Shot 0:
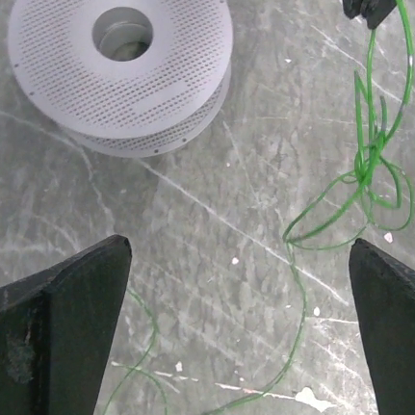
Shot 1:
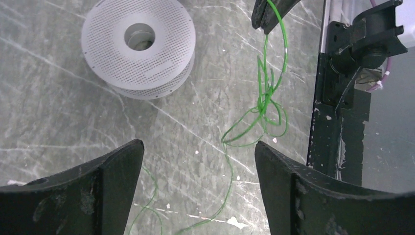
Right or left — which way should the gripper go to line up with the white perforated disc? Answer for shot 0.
left
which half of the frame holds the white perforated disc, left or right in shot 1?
left
